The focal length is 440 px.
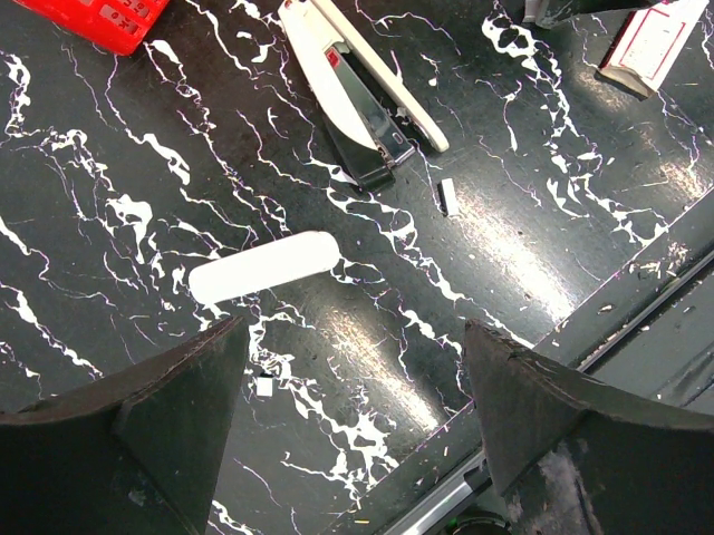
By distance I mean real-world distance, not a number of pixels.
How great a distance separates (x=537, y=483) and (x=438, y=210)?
10.06 inches

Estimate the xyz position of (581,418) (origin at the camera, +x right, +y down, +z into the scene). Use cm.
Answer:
(3.7, 2.4, 7.2)

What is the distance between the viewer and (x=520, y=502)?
0.319ft

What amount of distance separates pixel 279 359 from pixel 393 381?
9.1 cm

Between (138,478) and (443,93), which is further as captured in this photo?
(443,93)

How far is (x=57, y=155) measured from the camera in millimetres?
350

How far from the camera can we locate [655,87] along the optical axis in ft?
0.981

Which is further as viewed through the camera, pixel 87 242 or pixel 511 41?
pixel 87 242

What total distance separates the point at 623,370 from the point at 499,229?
0.139 meters

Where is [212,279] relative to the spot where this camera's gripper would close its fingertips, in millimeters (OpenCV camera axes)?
(-99, -14, 151)

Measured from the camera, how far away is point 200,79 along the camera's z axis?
33.7 centimetres

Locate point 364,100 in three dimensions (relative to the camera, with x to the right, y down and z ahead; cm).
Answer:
(0.4, -12.0, 30.5)

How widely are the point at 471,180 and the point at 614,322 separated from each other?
15.8cm

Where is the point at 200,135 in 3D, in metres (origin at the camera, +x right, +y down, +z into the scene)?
(-0.124, -0.107, 0.339)

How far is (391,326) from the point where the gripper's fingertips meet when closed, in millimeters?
188

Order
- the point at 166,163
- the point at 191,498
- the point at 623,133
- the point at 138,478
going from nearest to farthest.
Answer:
1. the point at 138,478
2. the point at 191,498
3. the point at 623,133
4. the point at 166,163

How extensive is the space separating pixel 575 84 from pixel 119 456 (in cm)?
35.5

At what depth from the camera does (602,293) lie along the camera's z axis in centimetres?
33.5

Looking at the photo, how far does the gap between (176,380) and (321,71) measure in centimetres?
26.7

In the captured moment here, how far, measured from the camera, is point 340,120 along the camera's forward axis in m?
0.304

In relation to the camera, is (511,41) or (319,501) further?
(319,501)

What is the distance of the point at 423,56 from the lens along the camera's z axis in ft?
1.057

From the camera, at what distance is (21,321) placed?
1.180 feet

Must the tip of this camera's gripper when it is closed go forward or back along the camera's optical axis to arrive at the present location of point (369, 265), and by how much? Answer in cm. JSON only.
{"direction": "forward", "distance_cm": 18.4}

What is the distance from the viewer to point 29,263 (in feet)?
1.170

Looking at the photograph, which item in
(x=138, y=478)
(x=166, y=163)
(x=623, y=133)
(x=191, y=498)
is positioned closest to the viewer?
(x=138, y=478)

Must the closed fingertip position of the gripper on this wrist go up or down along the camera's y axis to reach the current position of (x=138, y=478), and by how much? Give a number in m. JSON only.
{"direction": "down", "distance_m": 0.018}
